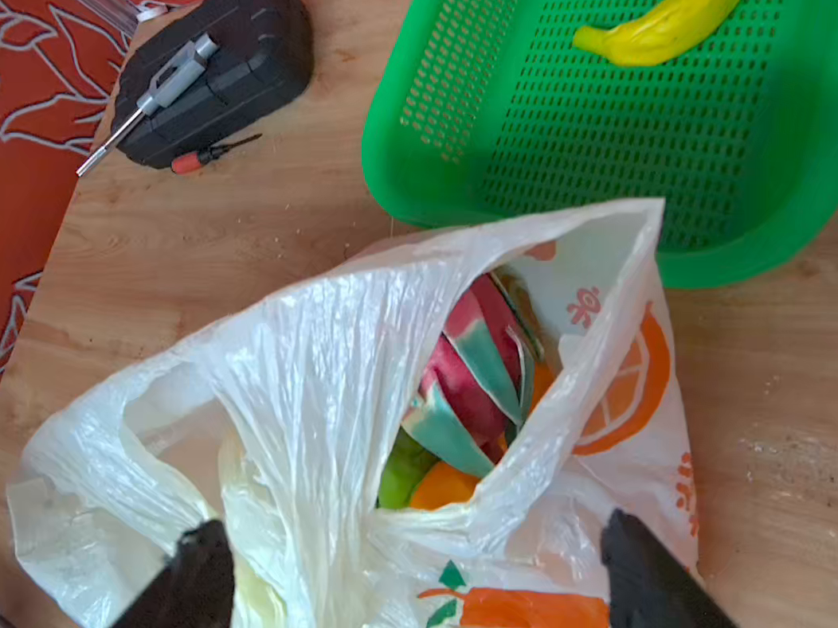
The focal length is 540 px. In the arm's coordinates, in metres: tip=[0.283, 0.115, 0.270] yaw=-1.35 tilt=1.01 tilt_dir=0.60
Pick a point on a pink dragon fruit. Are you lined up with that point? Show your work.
Pink dragon fruit: pixel (476, 372)
Spot straight below the gripper: (591, 525)
Gap right in the picture ≈ -0.049 m
Gap up in the picture ≈ 0.059 m
Picture right, in the arm's axes = (cos(yaw), sin(yaw)) = (cos(-1.35), sin(-1.35)) = (0.219, -0.976)
Picture up, in the arm's axes = (-sin(yaw), cos(yaw)) = (0.976, 0.219)
Move = gap right × picture right + gap up × picture up = -0.049 × (0.219, -0.976) + 0.059 × (0.976, 0.219) = (0.047, 0.061) m
Goal = tip + move = (0.283, 0.115) + (0.047, 0.061) = (0.330, 0.176) m
Distance to move = √(0.047² + 0.061²) = 0.077 m
Lined up (within 0.02 m)? 0.077 ≥ 0.02, so no
